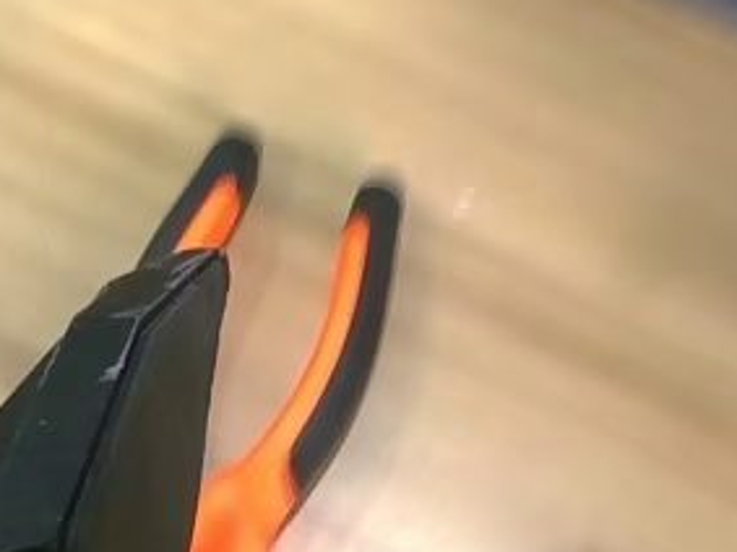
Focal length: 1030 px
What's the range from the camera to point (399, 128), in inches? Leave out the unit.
10.3
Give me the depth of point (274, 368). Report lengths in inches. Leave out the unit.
9.1
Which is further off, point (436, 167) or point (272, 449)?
point (436, 167)
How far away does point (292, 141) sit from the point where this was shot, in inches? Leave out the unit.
10.2
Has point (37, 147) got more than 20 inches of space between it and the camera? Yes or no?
No
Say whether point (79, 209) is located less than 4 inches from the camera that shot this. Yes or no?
No
